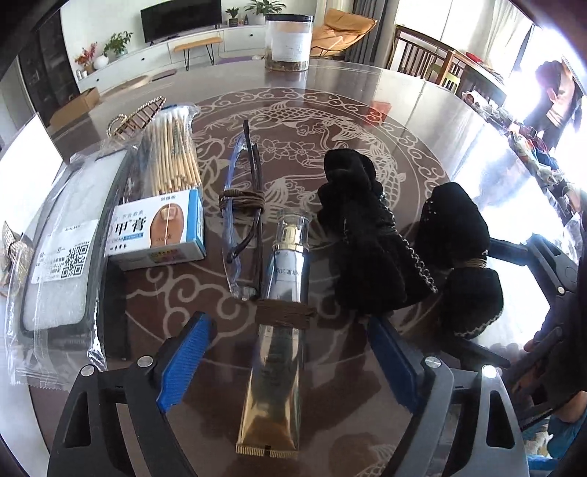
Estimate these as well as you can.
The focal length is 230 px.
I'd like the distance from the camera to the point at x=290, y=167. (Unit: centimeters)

In camera coordinates, the point at x=290, y=167 has a depth of 18.5 cm.

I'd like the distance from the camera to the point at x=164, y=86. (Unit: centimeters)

In camera coordinates, the point at x=164, y=86 has a depth of 28.9 cm.

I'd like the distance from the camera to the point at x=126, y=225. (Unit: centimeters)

In camera coordinates, the point at x=126, y=225 has a depth of 12.2 cm.

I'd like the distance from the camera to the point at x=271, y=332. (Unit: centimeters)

In camera coordinates, the point at x=271, y=332 has a depth of 10.8 cm.

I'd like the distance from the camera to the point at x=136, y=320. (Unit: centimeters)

In camera coordinates, the point at x=136, y=320 has a depth of 11.9 cm.

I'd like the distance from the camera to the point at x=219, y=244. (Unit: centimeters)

In camera coordinates, the point at x=219, y=244 has a depth of 14.8 cm.

